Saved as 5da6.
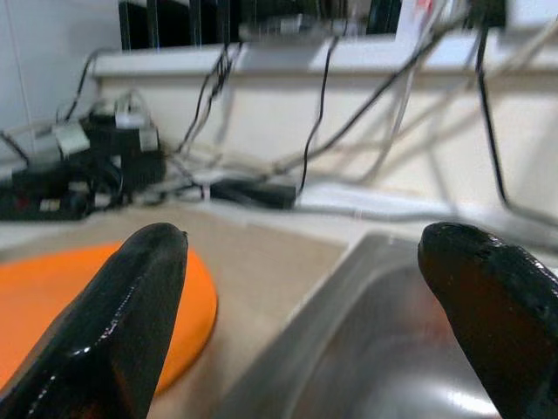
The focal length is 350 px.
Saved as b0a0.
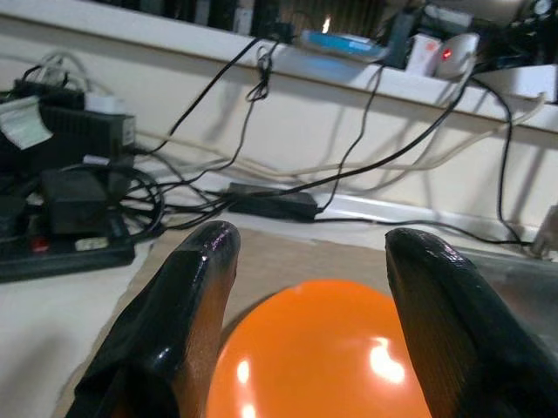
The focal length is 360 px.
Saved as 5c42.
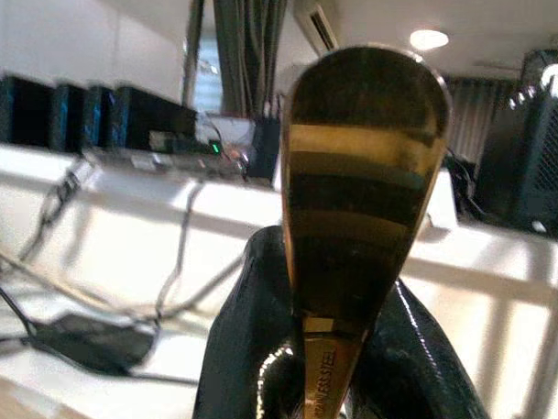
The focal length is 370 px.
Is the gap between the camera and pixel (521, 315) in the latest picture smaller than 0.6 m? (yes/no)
yes

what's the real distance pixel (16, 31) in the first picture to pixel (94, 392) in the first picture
approx. 0.809 m

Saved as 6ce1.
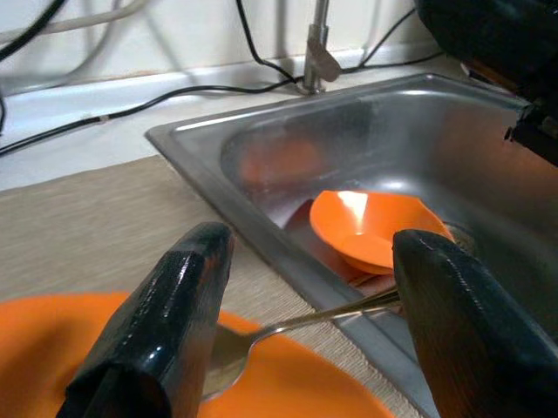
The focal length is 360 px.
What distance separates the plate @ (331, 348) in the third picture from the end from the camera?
approx. 0.272 m

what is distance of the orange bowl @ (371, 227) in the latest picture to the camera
approx. 0.543 m

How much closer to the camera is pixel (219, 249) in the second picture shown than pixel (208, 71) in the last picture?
0.389 m

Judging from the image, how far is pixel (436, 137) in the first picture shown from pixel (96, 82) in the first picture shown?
approx. 0.702 m

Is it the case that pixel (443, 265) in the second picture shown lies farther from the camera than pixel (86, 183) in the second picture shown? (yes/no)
no

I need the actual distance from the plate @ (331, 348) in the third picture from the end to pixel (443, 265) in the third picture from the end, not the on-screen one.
approx. 0.220 m

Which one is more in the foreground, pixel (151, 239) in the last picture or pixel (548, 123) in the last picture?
pixel (548, 123) in the last picture

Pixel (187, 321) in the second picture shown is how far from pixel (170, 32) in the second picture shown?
approx. 0.515 m

